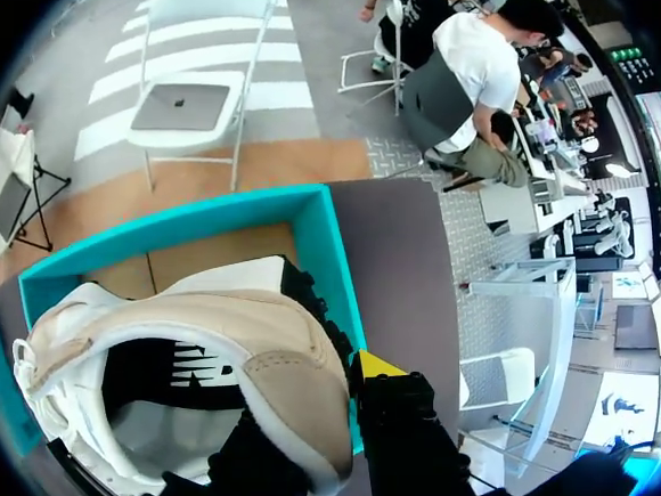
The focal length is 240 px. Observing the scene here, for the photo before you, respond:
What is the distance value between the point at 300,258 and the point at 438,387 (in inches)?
16.69

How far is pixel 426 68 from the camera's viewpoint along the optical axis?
2.379 feet

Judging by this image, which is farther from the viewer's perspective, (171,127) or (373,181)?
(171,127)

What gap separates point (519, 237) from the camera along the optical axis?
2.050m

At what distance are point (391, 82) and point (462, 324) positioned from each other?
5.739ft

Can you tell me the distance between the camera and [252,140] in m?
1.104

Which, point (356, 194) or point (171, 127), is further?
point (171, 127)

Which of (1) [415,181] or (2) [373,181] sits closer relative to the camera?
(2) [373,181]

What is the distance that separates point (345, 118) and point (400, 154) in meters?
0.423

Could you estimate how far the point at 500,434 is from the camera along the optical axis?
1110 mm

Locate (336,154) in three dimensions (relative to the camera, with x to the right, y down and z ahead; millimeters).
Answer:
(31, -522, 1269)

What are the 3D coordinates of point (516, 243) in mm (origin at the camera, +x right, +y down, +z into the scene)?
(1997, -85, 2017)

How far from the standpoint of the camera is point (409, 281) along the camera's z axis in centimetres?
42.0

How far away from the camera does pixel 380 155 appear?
137.7cm

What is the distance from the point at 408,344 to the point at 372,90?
1659 mm

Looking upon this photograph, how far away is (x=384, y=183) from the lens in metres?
0.421

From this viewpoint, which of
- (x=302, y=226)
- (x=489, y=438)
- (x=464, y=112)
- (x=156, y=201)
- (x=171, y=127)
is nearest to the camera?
(x=302, y=226)

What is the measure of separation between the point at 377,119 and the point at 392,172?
39.6 centimetres

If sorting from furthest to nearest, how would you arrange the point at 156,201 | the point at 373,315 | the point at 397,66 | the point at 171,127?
the point at 397,66 → the point at 156,201 → the point at 171,127 → the point at 373,315

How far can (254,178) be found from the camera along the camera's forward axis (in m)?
1.101

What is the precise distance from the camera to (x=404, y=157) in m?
1.445

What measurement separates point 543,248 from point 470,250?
142.6 centimetres

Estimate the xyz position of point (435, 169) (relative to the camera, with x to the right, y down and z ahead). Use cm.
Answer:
(75.9, -58.4, 156.6)
